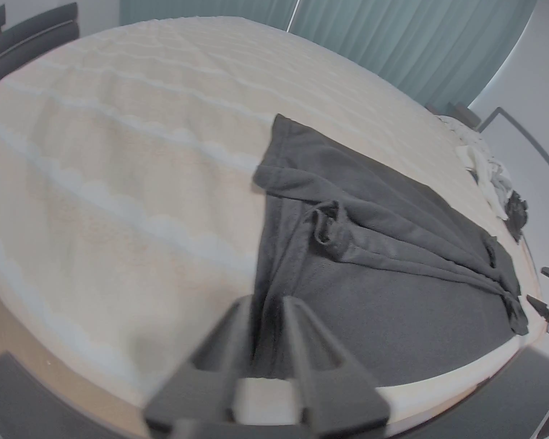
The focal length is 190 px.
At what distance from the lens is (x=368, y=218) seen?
138mm

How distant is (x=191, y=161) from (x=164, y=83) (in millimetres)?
139

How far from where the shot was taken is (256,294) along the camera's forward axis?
9.7 centimetres

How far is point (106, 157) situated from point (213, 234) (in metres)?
0.100

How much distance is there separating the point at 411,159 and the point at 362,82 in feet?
1.383

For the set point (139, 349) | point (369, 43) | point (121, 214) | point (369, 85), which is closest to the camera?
point (139, 349)

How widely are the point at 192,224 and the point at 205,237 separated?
12 mm

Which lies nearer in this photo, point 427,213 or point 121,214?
point 121,214

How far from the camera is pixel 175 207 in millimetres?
106

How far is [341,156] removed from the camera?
0.162 m

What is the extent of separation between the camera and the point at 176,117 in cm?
14.4

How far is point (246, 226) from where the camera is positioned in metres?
0.116

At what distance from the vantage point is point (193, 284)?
0.089 m

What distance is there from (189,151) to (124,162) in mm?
49

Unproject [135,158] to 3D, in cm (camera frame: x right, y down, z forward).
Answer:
(-10.0, -4.2, 11.0)

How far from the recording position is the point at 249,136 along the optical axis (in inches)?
6.31

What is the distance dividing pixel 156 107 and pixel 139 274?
155 millimetres

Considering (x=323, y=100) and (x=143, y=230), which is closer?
(x=143, y=230)

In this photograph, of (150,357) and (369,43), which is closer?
(150,357)

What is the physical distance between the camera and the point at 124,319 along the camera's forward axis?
6.9 centimetres

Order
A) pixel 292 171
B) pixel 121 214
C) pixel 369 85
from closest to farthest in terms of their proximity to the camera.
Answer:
1. pixel 121 214
2. pixel 292 171
3. pixel 369 85

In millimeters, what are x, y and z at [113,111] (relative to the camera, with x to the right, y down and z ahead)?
(-149, -99, 121)

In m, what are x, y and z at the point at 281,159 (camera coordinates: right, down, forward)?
(0.006, -0.050, 0.154)
